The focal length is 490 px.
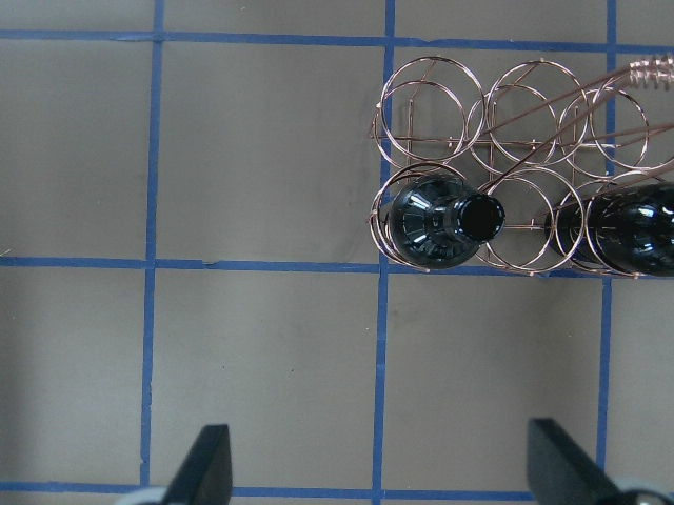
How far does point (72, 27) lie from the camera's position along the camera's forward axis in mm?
505

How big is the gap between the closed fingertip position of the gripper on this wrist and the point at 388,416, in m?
0.372

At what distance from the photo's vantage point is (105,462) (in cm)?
50.9

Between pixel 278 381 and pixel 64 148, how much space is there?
0.330 m

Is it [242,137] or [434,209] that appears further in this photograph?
[242,137]

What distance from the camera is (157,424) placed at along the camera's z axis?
1.671 ft

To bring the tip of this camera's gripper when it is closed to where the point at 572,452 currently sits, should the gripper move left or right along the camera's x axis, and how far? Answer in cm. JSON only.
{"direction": "right", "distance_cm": 4.7}

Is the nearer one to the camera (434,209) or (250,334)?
(434,209)

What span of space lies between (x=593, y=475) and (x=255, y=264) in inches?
16.75

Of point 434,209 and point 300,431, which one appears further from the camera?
point 300,431

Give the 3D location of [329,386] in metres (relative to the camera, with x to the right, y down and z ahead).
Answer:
(-0.015, 0.144, 0.511)

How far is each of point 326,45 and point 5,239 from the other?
0.392 m

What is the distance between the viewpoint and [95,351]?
1.667ft

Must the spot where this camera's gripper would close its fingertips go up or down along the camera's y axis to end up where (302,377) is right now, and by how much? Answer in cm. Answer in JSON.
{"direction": "down", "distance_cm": 7.4}

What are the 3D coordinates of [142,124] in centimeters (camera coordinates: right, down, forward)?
(-20.9, -13.0, 50.7)

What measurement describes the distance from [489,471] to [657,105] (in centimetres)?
42.7

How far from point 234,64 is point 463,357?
38.9 cm

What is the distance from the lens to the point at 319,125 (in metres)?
0.509

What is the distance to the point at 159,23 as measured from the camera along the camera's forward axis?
0.506 metres

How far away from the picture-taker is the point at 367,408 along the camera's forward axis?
0.511 m

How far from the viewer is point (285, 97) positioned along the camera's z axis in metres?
0.508

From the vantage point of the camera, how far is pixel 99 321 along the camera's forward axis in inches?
19.99

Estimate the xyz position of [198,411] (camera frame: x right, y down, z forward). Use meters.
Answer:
(-0.152, 0.171, 0.510)

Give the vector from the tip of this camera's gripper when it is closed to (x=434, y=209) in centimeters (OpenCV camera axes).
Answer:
(5.1, -8.7, 17.2)

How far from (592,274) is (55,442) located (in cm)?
59.2
